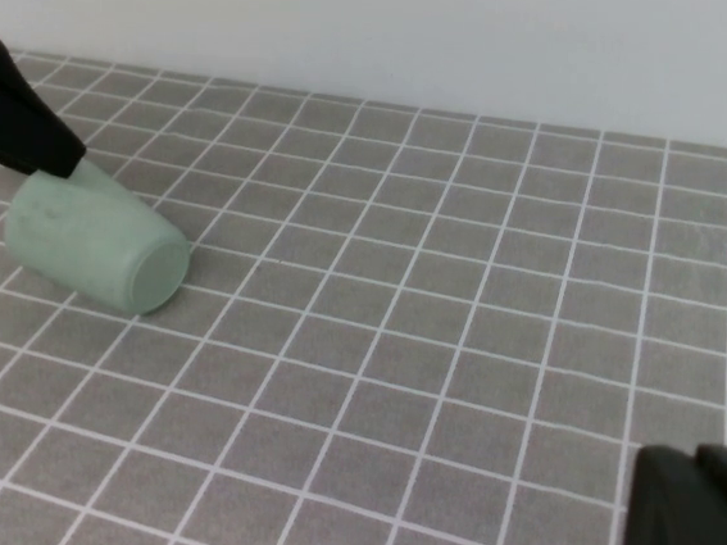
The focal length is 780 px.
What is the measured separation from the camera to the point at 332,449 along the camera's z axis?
411mm

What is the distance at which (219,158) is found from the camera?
2.035 ft

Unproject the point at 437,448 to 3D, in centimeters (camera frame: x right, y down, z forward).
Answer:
(4.0, 9.4, 41.1)

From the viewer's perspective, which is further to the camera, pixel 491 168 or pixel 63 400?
pixel 491 168

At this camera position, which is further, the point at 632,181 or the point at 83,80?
the point at 83,80

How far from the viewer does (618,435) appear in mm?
415

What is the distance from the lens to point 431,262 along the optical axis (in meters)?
0.524

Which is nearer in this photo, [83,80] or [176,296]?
[176,296]

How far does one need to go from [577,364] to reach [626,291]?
0.250ft

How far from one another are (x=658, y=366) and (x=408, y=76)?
1.093ft

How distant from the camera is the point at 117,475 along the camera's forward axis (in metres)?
0.401

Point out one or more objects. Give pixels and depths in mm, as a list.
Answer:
- cup [94, 243]: 457 mm

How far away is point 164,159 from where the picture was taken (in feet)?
2.032

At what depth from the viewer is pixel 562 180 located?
59.3cm

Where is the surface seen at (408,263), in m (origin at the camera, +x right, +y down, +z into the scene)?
(0.030, -0.006, 0.523)

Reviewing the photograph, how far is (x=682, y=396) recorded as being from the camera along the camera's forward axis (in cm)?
43.4

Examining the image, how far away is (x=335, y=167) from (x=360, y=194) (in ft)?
0.133

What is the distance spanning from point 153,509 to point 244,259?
0.192m
